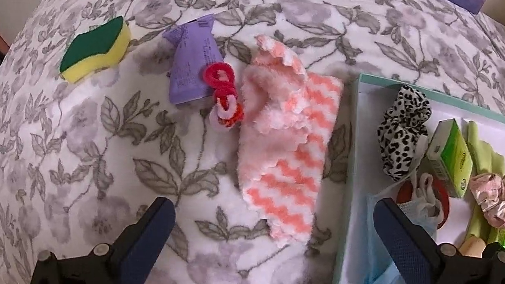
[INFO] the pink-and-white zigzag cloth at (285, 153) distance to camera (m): 0.190
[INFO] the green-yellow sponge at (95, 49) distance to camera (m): 0.205
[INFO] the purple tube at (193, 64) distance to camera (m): 0.210
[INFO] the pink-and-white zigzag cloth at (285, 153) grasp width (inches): 2.9
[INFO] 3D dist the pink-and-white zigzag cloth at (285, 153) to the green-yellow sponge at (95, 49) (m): 0.247
